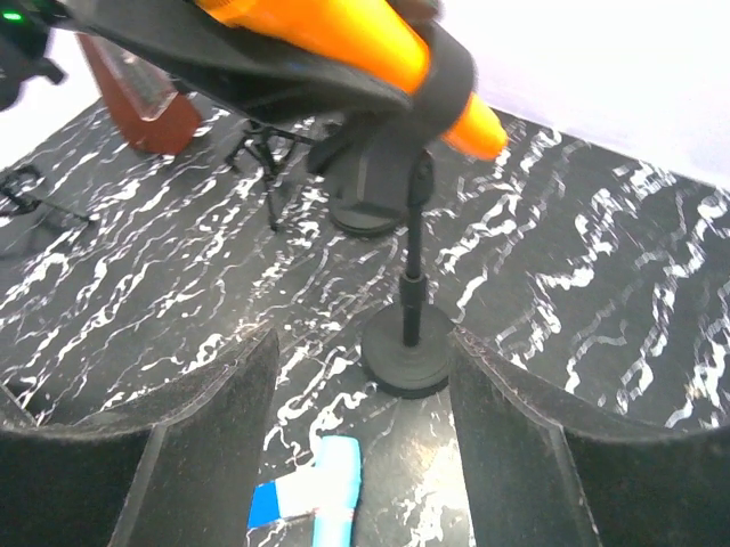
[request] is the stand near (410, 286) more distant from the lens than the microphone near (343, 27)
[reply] yep
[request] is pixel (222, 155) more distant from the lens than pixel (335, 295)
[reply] yep
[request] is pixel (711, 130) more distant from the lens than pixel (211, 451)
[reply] yep
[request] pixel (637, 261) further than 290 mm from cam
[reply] yep
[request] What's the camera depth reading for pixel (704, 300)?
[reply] Measured from the camera, pixel (704, 300) is 486 mm away.
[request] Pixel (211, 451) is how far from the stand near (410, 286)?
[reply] From the stand near (410, 286) to pixel (211, 451) it is 293 mm.
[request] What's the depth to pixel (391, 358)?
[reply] Seen from the camera, pixel (391, 358) lies at a depth of 476 mm.
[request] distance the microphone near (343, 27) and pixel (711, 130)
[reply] Measured in 3D, the distance from the microphone near (343, 27) to pixel (711, 130) is 547 mm.
